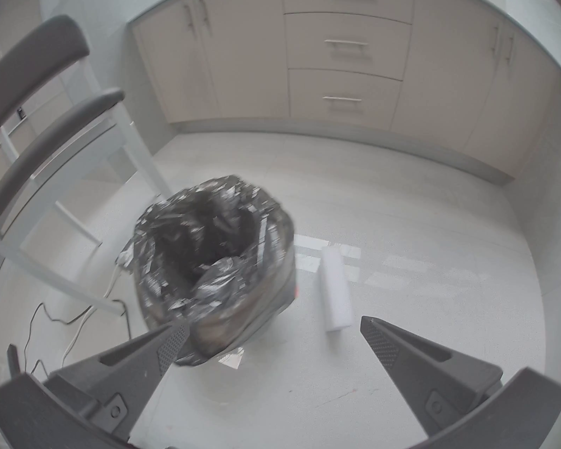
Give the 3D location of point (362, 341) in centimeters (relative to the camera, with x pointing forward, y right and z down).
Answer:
(34.3, 18.6, 26.0)

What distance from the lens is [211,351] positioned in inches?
6.47

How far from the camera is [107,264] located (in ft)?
1.59

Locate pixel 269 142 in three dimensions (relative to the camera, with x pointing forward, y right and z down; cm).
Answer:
(85.8, -5.2, -40.8)

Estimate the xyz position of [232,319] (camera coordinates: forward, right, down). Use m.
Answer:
(0.169, -0.049, 0.097)

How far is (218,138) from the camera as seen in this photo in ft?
3.08

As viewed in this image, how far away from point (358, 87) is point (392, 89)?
0.13 metres

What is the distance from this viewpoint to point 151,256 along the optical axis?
0.21 m

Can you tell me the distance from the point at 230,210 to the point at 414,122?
827 millimetres

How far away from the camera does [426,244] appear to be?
1.558 ft

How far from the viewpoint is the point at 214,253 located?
303mm

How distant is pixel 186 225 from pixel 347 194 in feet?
1.71

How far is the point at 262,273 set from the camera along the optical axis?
7.60 inches

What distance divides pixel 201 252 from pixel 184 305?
0.14 meters

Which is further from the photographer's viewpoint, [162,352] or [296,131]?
[296,131]

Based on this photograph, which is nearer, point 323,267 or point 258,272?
point 258,272

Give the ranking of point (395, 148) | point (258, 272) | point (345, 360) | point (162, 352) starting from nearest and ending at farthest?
point (162, 352)
point (258, 272)
point (345, 360)
point (395, 148)

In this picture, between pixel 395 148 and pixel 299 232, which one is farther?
pixel 395 148

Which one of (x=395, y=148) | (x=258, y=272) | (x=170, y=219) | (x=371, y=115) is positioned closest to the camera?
(x=258, y=272)

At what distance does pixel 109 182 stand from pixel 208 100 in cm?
75.3

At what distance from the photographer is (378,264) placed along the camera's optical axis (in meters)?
0.45

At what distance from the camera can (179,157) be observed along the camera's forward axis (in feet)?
2.81

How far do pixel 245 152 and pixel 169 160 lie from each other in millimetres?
435
